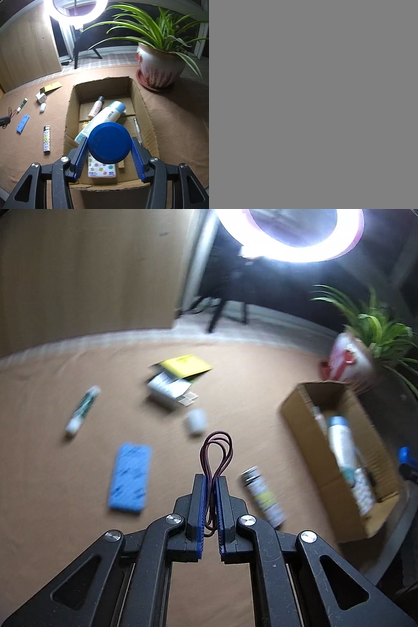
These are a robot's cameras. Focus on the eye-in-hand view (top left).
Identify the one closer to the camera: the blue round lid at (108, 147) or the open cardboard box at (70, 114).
the blue round lid
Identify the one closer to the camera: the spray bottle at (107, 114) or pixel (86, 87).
the spray bottle at (107, 114)
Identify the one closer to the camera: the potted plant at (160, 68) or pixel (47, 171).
pixel (47, 171)
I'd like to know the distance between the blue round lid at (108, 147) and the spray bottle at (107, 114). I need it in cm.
13.4 cm
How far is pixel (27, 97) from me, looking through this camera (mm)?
412 mm
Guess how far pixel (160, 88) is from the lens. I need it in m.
0.313 m
